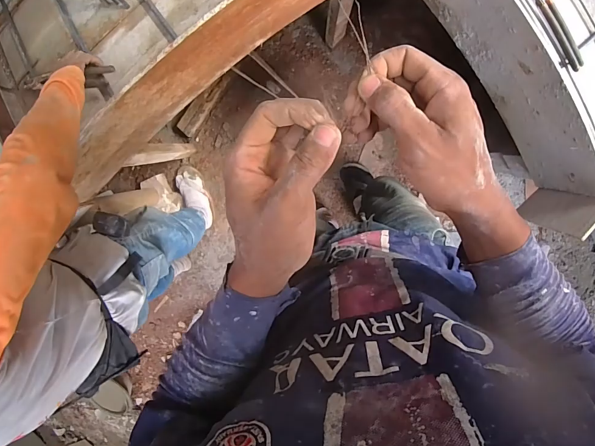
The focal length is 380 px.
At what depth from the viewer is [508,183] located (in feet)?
4.418

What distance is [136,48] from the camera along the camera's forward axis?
0.568 meters

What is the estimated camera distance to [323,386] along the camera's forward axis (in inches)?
9.92

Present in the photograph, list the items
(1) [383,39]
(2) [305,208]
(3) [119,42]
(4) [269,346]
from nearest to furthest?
1. (2) [305,208]
2. (4) [269,346]
3. (3) [119,42]
4. (1) [383,39]

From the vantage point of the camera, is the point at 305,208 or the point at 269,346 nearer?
the point at 305,208

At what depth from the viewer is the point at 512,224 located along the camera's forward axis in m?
0.248

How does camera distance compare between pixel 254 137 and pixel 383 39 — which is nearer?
pixel 254 137

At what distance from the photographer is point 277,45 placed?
4.128 feet

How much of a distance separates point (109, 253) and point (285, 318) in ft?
1.464

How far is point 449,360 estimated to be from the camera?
0.792 ft

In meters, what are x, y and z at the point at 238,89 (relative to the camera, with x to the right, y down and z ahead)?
(-0.231, -0.505, 1.349)

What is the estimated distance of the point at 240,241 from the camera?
27.0 cm

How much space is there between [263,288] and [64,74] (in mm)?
439

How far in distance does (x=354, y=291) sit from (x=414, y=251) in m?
0.163

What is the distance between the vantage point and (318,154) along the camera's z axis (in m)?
0.249

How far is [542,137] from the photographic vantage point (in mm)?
595

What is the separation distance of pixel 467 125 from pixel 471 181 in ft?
0.125

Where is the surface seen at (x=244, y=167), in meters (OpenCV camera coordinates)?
(-0.038, -0.039, 0.263)

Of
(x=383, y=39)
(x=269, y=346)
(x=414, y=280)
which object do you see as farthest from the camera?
(x=383, y=39)

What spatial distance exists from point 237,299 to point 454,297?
0.229 m

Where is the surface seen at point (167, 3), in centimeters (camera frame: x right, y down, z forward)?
(-23.7, -37.7, 54.5)

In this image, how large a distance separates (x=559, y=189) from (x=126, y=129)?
2.710 ft
